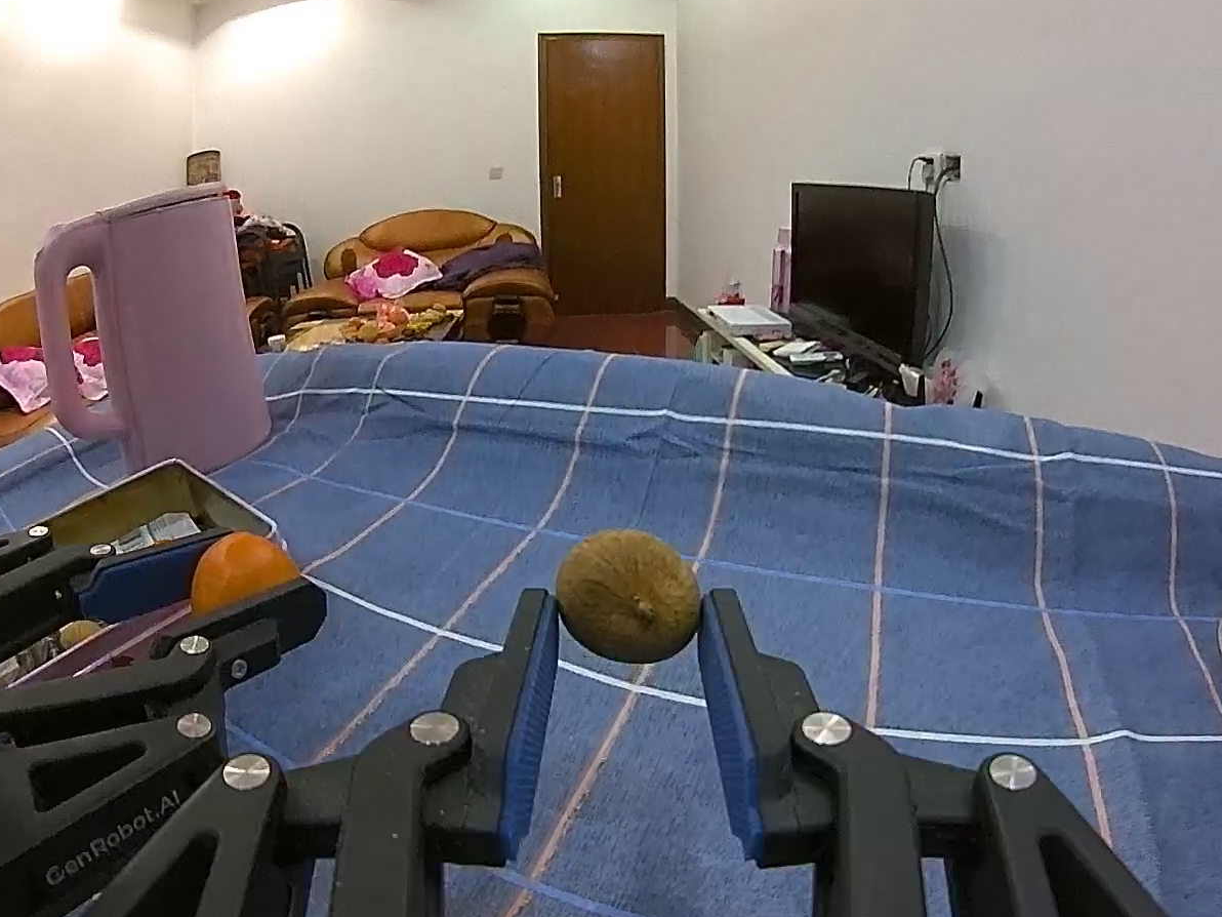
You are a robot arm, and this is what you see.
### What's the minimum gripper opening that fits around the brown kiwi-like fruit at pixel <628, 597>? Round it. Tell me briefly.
Roughly 0.03 metres.

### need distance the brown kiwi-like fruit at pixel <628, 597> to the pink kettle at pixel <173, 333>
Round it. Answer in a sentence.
It comes to 0.43 metres.

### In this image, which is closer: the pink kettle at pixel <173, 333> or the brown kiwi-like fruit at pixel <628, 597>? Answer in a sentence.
The brown kiwi-like fruit is nearer.

